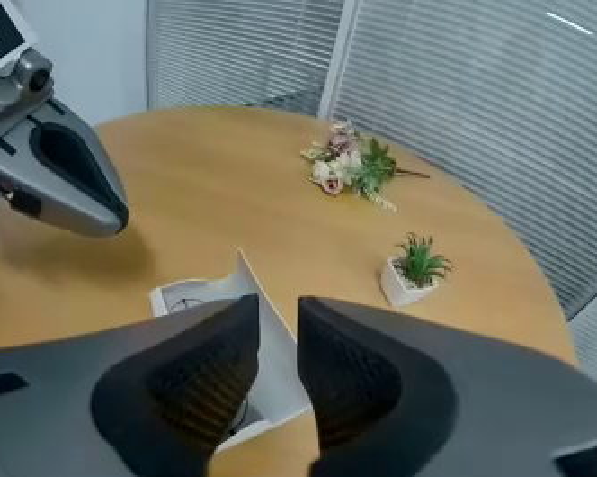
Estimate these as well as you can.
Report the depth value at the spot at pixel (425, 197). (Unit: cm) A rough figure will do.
It's 57 centimeters away.
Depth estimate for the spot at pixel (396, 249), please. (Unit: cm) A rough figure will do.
Approximately 43 centimeters.
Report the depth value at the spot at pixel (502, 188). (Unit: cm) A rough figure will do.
Around 69 centimeters.
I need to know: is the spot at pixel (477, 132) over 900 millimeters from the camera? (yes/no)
no
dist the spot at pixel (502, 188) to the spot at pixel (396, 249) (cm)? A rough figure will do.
Around 52 centimeters, point to point.
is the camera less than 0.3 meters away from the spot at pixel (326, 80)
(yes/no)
no
